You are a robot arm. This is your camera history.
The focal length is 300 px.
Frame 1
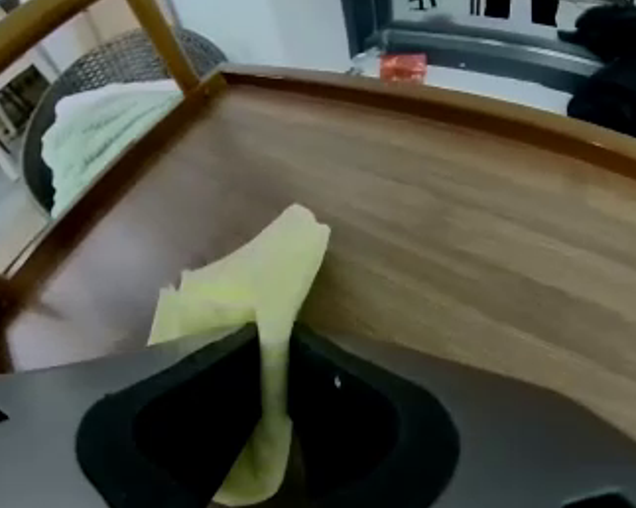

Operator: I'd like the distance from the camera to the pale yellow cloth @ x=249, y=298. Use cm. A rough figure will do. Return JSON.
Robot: {"value_cm": 12}
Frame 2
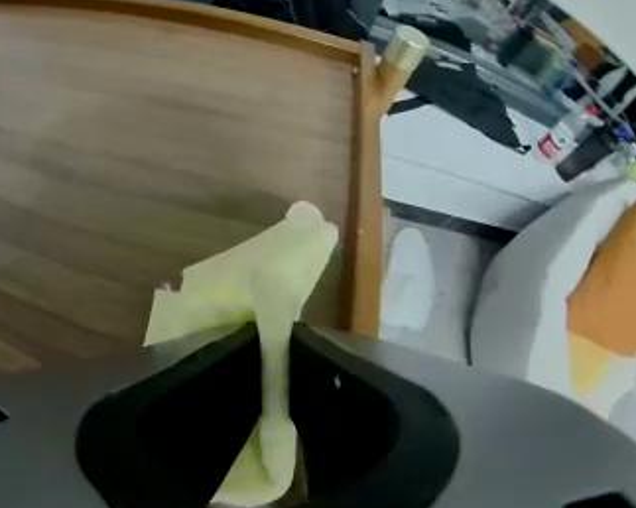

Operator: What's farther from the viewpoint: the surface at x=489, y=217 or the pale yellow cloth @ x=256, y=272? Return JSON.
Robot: {"value": "surface at x=489, y=217"}
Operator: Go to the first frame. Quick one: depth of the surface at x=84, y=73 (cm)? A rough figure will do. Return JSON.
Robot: {"value_cm": 52}
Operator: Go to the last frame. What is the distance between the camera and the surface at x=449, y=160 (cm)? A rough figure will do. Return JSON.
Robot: {"value_cm": 74}
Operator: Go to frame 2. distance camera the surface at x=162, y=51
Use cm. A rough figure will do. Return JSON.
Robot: {"value_cm": 15}
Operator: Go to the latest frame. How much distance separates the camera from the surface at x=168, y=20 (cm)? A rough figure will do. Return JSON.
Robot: {"value_cm": 16}
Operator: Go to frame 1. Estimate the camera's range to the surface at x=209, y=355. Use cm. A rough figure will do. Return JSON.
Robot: {"value_cm": 9}
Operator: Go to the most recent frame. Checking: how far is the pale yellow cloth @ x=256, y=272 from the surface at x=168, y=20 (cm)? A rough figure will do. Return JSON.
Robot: {"value_cm": 20}
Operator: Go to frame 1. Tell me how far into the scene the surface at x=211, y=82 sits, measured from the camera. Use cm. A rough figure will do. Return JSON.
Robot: {"value_cm": 21}
